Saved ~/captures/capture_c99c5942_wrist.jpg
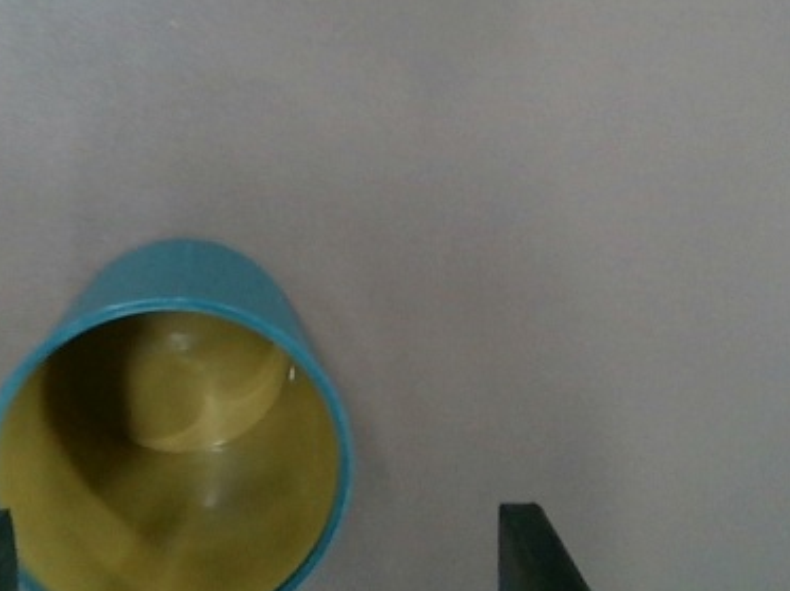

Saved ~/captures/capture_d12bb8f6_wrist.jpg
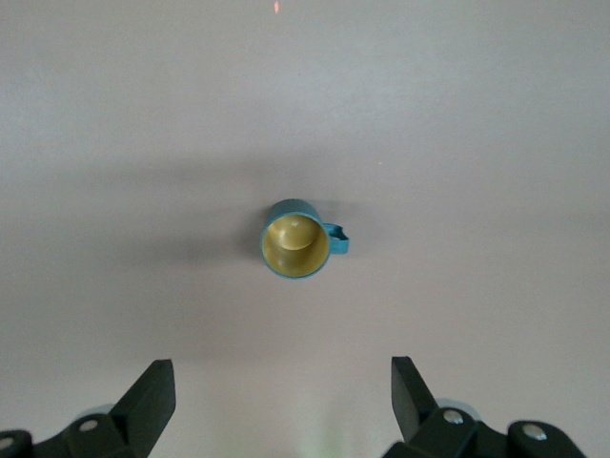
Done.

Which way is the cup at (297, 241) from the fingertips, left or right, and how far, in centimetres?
Right by 0.1 centimetres

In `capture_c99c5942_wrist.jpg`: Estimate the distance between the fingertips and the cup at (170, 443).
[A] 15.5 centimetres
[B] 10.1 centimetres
B

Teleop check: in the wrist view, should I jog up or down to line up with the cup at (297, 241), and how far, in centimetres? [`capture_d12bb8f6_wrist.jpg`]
Up by 0.4 centimetres

